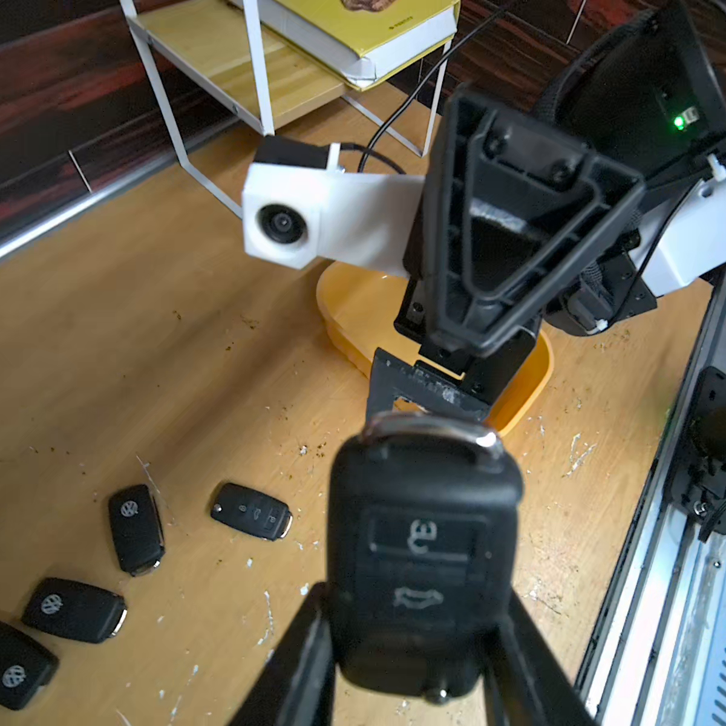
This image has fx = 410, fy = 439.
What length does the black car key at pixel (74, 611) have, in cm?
approx. 7.0 centimetres
